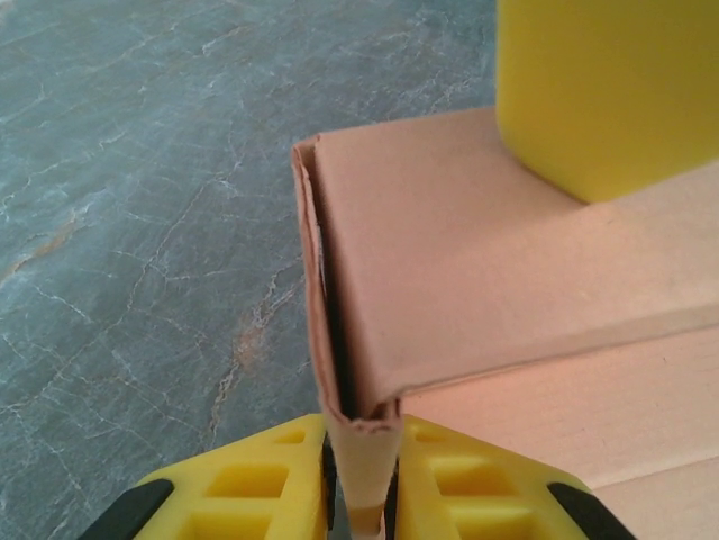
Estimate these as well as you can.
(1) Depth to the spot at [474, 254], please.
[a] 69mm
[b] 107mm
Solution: a
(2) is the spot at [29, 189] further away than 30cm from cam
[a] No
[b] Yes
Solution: a
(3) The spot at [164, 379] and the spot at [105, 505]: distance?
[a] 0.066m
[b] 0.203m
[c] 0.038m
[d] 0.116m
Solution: c
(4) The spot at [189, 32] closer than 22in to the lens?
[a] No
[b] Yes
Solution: b
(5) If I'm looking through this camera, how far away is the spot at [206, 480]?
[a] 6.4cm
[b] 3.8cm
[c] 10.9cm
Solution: a
